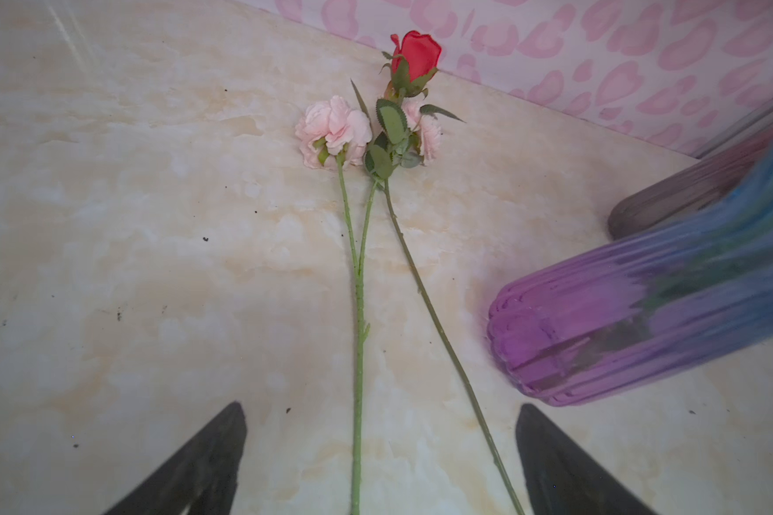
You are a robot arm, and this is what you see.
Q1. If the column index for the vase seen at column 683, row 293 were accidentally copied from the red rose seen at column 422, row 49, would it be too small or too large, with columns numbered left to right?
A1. too small

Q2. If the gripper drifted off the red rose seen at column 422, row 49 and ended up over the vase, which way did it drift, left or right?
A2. right

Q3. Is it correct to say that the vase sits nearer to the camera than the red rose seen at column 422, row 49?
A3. yes

